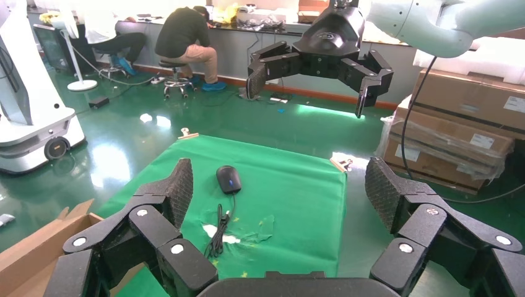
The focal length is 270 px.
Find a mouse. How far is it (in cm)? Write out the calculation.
Position in the image: (228, 179)
Edges: (218, 183), (238, 176)
Apparent span = √((238 - 218)² + (183 - 176)²) = 21 px
True span ≈ 5.8 cm
Distance from the camera = focal length × true span / apparent span = 270 × 5.8 / 21 = 74.6 cm
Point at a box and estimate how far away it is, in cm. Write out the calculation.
Position in the image: (478, 101)
Edges: (468, 125), (482, 75)
Apparent span = √((482 - 468)² + (125 - 75)²) = 52 px
True span ≈ 29.7 cm
Distance from the camera = focal length × true span / apparent span = 270 × 29.7 / 52 = 154.2 cm
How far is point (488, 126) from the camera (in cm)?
160.1
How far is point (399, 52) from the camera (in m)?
2.530
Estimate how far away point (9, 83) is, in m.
1.651
